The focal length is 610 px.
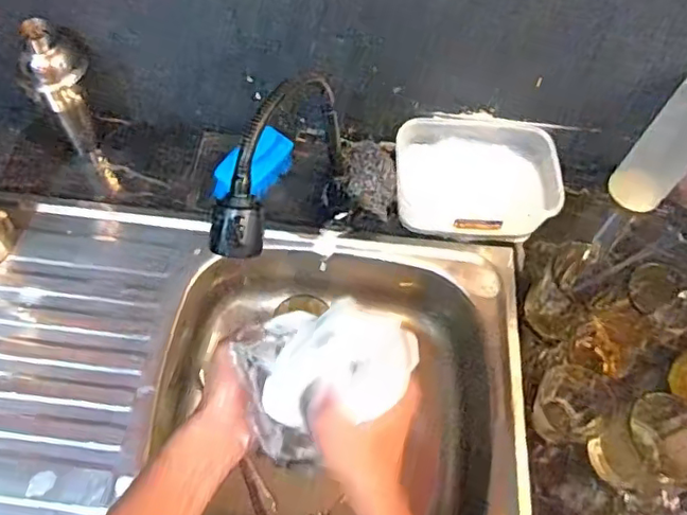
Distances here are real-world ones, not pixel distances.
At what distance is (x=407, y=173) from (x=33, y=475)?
1.780 ft

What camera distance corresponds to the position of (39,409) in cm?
67.2

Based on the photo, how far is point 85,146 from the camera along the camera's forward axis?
81.3 cm

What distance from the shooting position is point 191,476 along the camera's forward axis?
1.626ft

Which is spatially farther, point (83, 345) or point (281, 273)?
point (281, 273)

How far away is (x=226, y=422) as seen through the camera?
51.8 centimetres

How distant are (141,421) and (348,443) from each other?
296mm

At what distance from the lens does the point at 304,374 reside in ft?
1.611

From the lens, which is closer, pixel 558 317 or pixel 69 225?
pixel 558 317

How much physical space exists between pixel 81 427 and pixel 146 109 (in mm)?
409

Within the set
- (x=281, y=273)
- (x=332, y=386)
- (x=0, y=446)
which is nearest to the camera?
(x=332, y=386)

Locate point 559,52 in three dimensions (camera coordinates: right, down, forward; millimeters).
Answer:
(245, -237, 689)

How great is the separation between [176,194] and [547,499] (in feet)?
1.872

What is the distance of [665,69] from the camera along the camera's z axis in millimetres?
688

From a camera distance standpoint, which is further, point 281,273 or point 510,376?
point 281,273

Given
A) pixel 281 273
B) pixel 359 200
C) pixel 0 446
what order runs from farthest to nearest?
pixel 281 273 → pixel 359 200 → pixel 0 446

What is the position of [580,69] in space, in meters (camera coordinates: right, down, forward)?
(0.274, -0.221, 0.705)

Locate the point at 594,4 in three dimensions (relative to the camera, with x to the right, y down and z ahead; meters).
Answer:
(0.260, -0.265, 0.624)

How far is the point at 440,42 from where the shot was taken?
68.9 centimetres

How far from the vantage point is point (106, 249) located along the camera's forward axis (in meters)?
0.824

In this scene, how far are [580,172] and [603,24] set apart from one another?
246 millimetres

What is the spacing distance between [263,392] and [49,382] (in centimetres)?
33.1

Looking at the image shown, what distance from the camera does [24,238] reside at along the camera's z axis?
0.764 m
